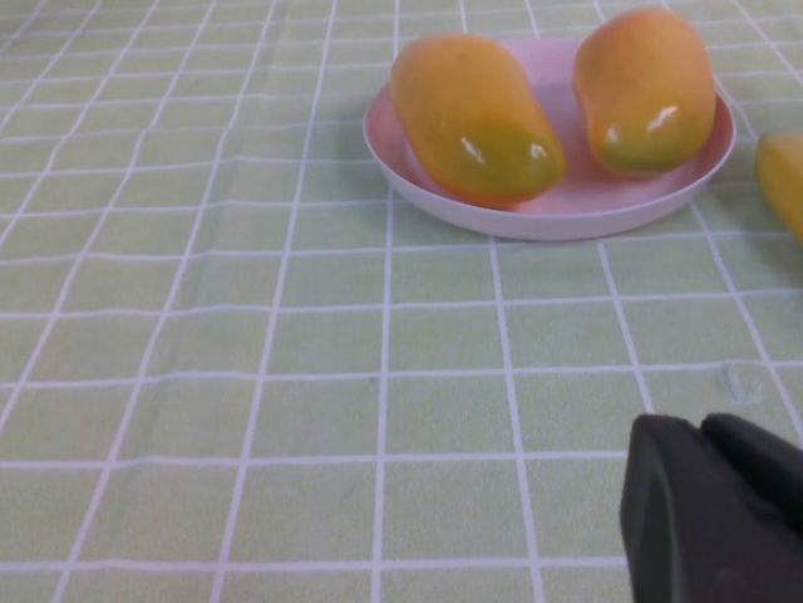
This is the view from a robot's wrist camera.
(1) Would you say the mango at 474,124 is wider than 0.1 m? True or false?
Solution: False
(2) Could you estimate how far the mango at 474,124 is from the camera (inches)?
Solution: Approximately 13 in
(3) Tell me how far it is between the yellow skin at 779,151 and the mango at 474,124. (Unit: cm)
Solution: Approximately 14 cm
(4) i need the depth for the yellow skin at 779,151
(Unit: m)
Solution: Approximately 0.35 m
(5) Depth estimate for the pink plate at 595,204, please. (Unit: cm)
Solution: Approximately 37 cm
